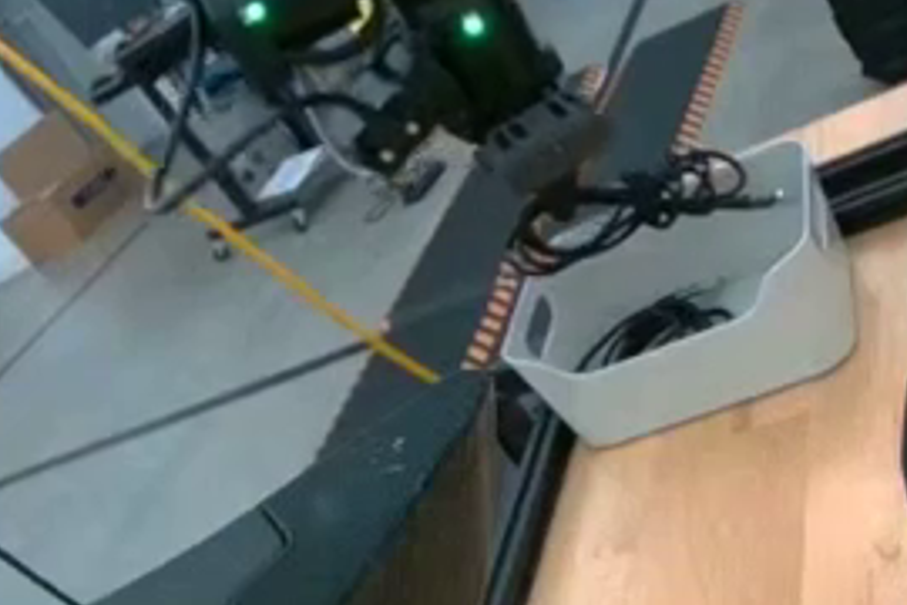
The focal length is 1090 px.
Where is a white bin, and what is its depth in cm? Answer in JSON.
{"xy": [740, 247], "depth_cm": 69.5}
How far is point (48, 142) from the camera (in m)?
5.839
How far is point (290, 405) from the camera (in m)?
3.102
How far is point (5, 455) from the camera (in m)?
3.963
